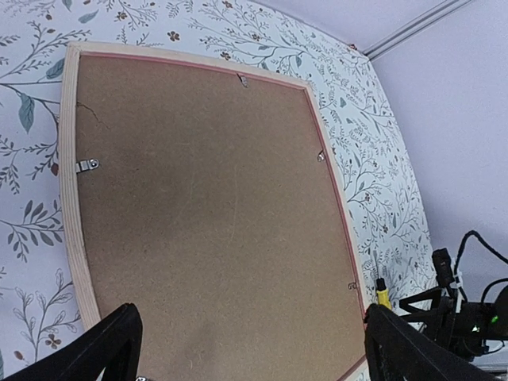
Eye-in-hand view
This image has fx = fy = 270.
To line the gripper up with the metal clip near 85,166 in its own frame, it must move 2.3 centimetres up.
The sideways correction needed to align the end effector with the metal clip near 85,166 is 13.0 centimetres to the left.
Along where the gripper points, the separation between its tips and the metal clip near 85,166 is 10.9 centimetres.
